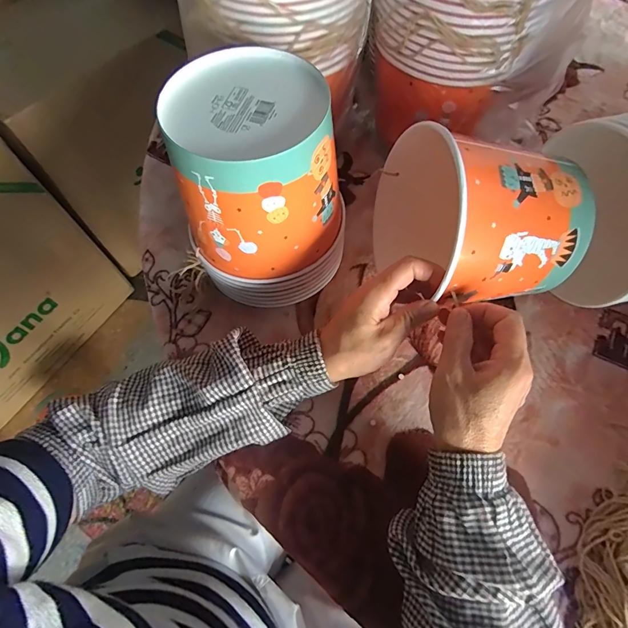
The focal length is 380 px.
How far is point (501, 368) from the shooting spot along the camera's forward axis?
0.858 feet

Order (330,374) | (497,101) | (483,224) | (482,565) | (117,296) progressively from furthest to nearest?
(117,296) → (497,101) → (330,374) → (483,224) → (482,565)

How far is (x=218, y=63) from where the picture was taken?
12.14 inches

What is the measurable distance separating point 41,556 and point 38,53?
121.5 centimetres

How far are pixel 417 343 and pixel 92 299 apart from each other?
3.559 ft

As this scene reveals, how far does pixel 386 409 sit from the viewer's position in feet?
1.198

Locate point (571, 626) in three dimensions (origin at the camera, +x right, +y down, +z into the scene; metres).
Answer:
(0.193, 0.235, 0.289)

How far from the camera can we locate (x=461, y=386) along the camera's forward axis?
0.269 meters

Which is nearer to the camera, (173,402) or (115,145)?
(173,402)

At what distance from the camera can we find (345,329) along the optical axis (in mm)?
303

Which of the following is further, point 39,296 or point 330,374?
point 39,296

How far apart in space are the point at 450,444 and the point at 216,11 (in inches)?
15.53

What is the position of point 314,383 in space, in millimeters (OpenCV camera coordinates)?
(1, 57, 313)

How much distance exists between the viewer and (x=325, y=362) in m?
0.307

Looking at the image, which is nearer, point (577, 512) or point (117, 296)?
point (577, 512)

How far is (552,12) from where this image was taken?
1.068 ft

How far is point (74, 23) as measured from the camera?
1.001m

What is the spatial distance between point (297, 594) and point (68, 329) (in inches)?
39.47

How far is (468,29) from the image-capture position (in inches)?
13.00

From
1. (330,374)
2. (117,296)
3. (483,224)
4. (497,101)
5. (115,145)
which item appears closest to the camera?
(483,224)

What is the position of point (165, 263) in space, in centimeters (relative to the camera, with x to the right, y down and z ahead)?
(-17.0, -5.8, 44.0)

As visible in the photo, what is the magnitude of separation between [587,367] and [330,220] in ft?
0.949

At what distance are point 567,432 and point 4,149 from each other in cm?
103.7
